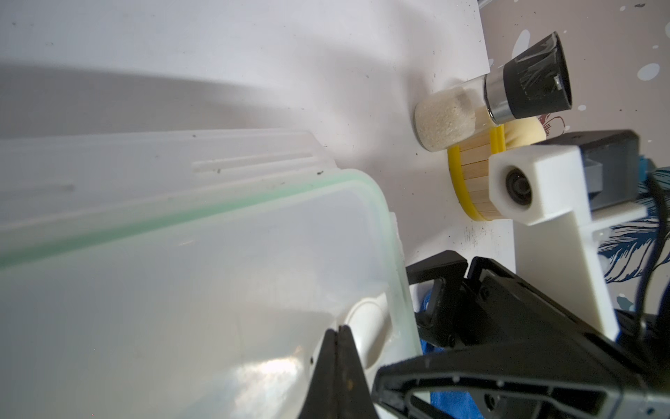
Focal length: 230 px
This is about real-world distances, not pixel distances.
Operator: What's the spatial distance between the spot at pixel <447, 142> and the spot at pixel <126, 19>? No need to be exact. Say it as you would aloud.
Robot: two hundred eighty-five millimetres
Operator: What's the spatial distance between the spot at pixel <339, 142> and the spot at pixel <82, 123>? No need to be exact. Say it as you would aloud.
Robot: one hundred fifty-three millimetres
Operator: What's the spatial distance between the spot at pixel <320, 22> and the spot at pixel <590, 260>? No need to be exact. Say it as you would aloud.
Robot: two hundred twenty-nine millimetres
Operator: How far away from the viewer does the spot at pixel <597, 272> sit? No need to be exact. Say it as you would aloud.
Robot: eighty-five millimetres
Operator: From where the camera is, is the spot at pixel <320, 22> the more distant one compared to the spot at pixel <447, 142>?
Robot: nope
